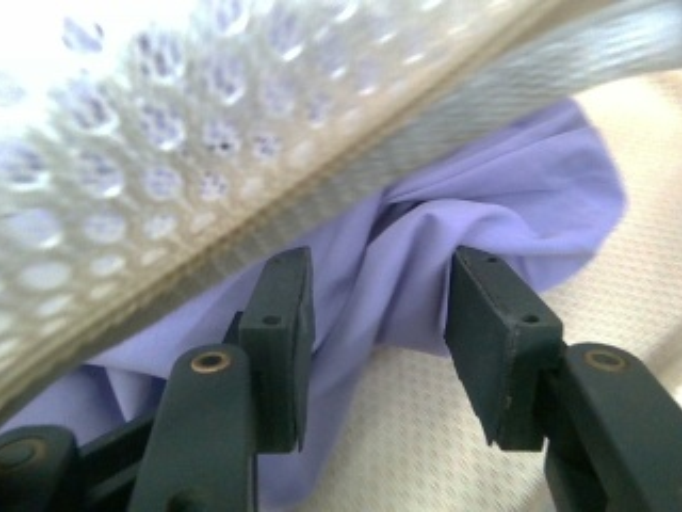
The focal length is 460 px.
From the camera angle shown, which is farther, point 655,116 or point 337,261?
point 655,116

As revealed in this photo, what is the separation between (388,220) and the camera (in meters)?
0.106

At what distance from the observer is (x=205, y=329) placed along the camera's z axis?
0.299 ft

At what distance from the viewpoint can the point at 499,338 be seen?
0.245 feet

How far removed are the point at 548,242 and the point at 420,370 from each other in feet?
0.182

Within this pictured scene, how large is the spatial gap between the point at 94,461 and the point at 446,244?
7.3 cm

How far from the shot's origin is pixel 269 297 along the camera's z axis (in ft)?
0.266

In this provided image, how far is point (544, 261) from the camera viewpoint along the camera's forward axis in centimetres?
10.6

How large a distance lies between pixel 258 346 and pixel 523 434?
4.6 centimetres

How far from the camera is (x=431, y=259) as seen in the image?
3.89 inches

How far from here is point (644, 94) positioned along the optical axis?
20.7 cm

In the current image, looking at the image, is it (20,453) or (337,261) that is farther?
(337,261)

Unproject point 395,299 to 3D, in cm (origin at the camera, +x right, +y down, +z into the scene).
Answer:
(1.2, 1.0, 10.1)

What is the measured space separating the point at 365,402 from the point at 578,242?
74 mm

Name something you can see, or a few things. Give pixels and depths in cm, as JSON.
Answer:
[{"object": "lavender cloth", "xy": [480, 214], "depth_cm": 9.9}]

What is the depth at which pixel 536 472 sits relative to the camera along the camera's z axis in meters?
0.117

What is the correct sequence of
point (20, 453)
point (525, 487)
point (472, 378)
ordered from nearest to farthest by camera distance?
1. point (20, 453)
2. point (472, 378)
3. point (525, 487)

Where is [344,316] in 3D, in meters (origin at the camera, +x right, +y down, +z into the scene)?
(0.001, 0.013, 0.100)
